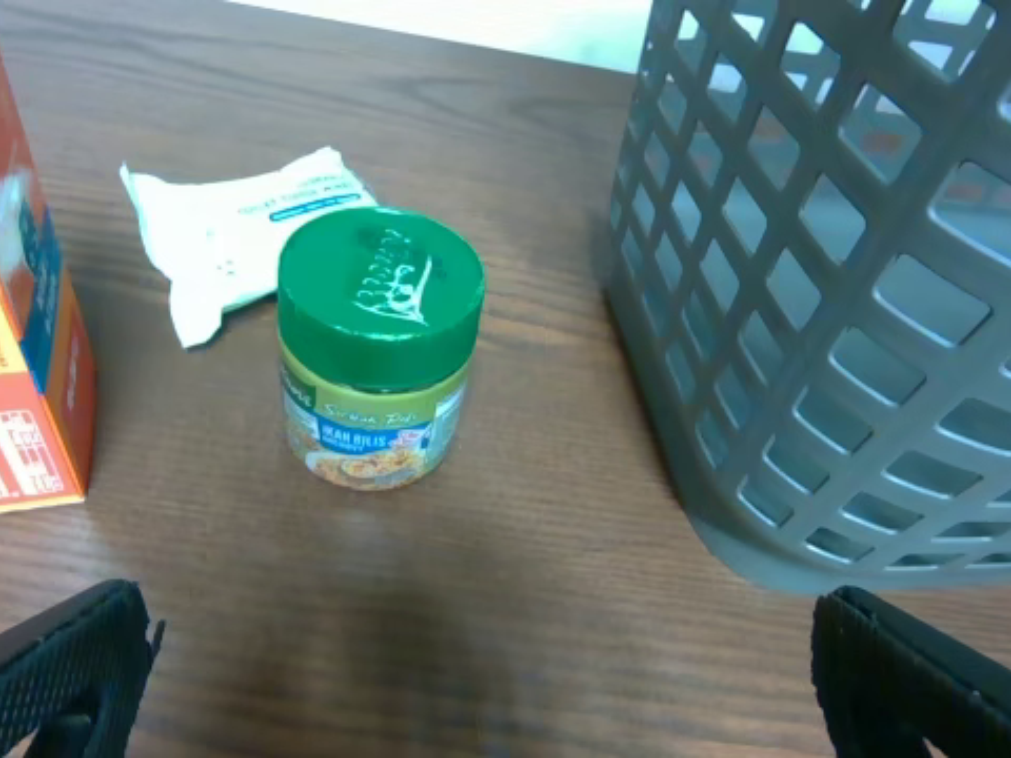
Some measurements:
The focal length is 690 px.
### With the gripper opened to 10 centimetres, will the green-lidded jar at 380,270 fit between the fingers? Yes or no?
Yes.

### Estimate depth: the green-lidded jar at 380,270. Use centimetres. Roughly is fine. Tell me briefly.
In camera coordinates, the green-lidded jar at 380,270 has a depth of 21 centimetres.

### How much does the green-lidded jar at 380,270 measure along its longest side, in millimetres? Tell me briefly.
The length of the green-lidded jar at 380,270 is about 99 millimetres.

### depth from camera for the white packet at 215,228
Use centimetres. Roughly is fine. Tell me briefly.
The camera is separated from the white packet at 215,228 by 29 centimetres.

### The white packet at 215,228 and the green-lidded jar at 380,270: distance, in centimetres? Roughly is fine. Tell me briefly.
From the white packet at 215,228 to the green-lidded jar at 380,270 it is 11 centimetres.

